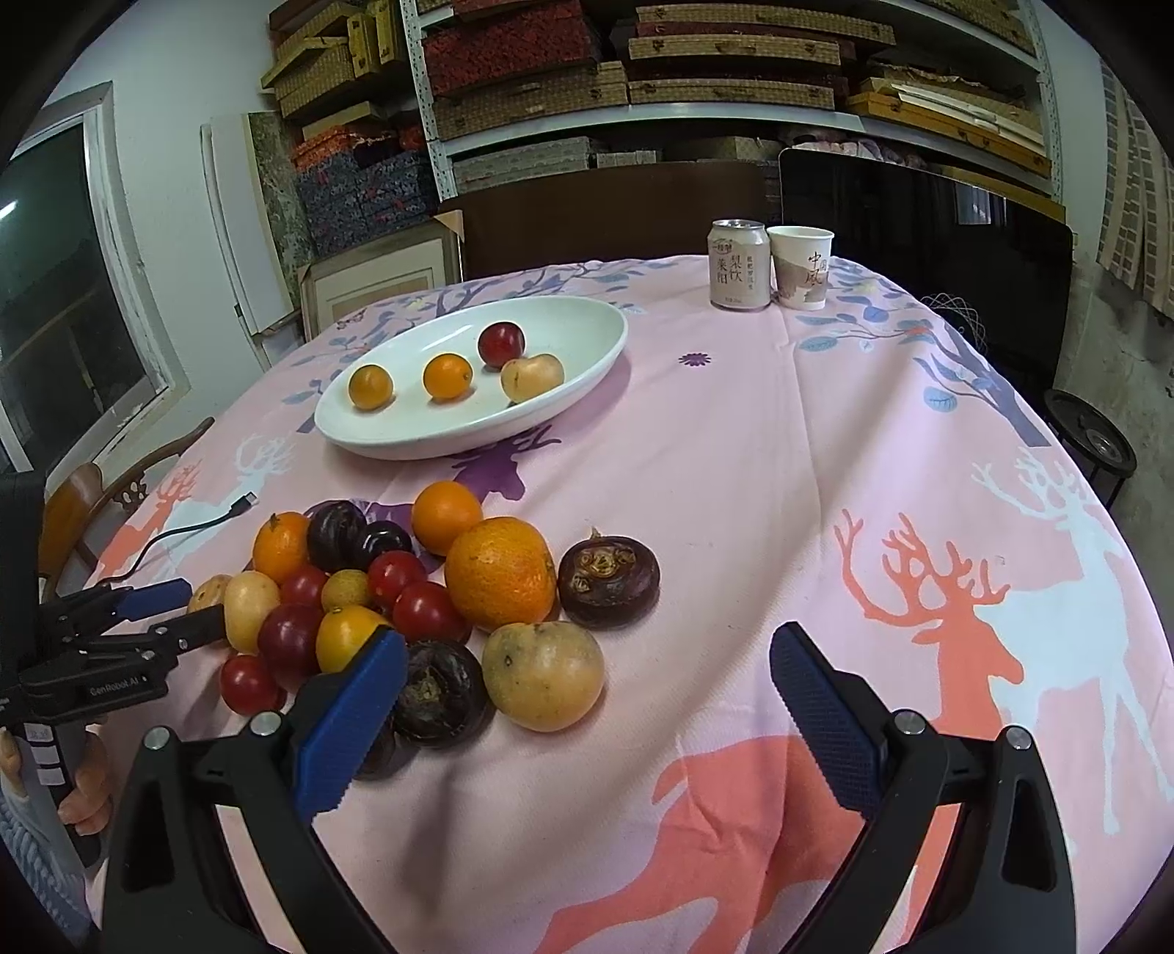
[request] With the camera at the origin and axes x right, y down, z forward, what are the coordinates of the paper cup in inches?
[reply] (8.1, -9.8, 14.1)
